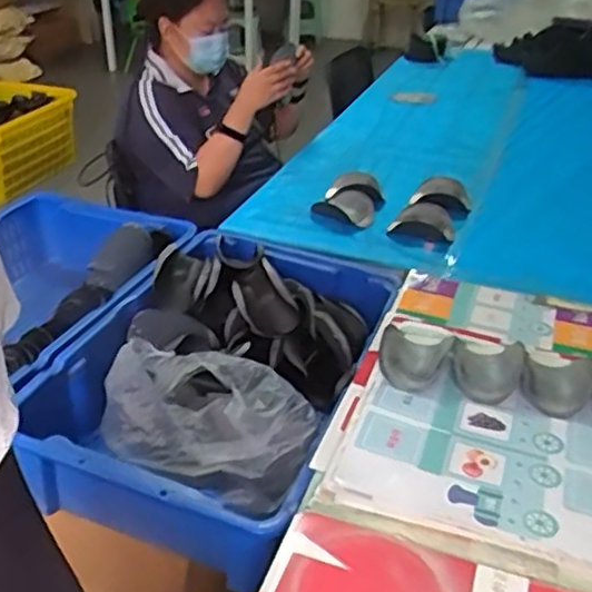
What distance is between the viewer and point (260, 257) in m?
1.397

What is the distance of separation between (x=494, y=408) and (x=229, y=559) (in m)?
0.422

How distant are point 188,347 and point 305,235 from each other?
0.470 metres

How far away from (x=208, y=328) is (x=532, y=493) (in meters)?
0.645

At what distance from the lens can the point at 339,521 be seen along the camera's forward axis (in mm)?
846

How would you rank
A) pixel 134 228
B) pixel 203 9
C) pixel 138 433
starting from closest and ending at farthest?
pixel 138 433
pixel 134 228
pixel 203 9

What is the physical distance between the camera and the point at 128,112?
194.1 centimetres

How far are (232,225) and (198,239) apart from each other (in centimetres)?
12.4

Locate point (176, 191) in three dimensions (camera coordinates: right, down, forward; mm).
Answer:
(-313, -272, 1854)

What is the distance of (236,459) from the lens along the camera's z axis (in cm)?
104.0

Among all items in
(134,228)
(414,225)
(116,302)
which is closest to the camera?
(116,302)

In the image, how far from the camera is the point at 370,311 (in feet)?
4.546

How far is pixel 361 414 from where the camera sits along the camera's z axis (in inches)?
39.54

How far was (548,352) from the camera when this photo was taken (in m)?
1.175

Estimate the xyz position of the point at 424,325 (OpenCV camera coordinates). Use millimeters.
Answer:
(216, 49, 1196)

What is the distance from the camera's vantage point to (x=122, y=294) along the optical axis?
1271mm

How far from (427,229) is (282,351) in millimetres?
467

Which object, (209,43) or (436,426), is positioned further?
(209,43)

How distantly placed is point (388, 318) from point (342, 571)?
1.752 feet

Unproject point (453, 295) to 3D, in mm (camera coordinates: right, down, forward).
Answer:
(293, -1, 1327)

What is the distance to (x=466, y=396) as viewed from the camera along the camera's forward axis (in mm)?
1061

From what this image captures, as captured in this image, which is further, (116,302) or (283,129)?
(283,129)
